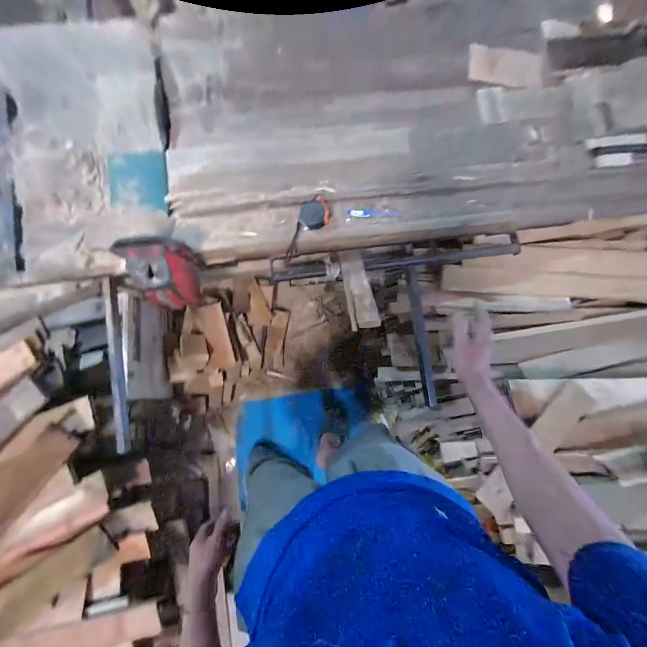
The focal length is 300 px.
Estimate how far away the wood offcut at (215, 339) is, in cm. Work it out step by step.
Edge pixels: (207, 304), (224, 370)
Physical size ~ 28.8 cm
Size in pixels = sqrt((224 - 207)**2 + (370 - 304)**2) = 68 px
Distance from the camera = focal length * physical size / size in pixels = 300 * 28.8 / 68 = 127.1 cm
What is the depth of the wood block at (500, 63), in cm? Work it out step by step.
Edge pixels: (468, 61), (542, 72)
Physical size ~ 21.3 cm
Size in pixels = sqrt((542 - 468)**2 + (72 - 61)**2) = 75 px
Distance from the camera = focal length * physical size / size in pixels = 300 * 21.3 / 75 = 85.2 cm
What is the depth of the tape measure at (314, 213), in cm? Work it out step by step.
Edge pixels: (316, 195), (316, 230)
Physical size ~ 8.4 cm
Size in pixels = 230 - 195 = 35 px
Distance from the camera = focal length * physical size / size in pixels = 300 * 8.4 / 35 = 72.0 cm
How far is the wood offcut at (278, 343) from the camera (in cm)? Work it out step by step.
Edge pixels: (280, 310), (270, 369)
Physical size ~ 27.7 cm
Size in pixels = sqrt((280 - 270)**2 + (369 - 310)**2) = 60 px
Distance from the camera = focal length * physical size / size in pixels = 300 * 27.7 / 60 = 138.5 cm
